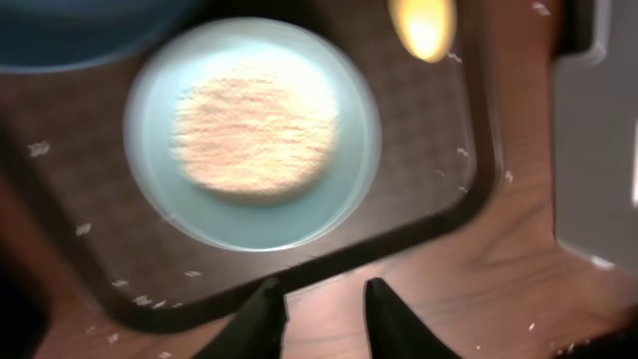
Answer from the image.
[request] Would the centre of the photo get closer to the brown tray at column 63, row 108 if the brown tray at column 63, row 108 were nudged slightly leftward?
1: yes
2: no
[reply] 2
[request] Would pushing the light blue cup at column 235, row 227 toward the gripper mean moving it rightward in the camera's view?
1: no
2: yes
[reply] 2
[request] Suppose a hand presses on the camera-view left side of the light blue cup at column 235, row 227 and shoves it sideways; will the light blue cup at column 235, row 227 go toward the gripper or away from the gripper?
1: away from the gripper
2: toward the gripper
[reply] 2
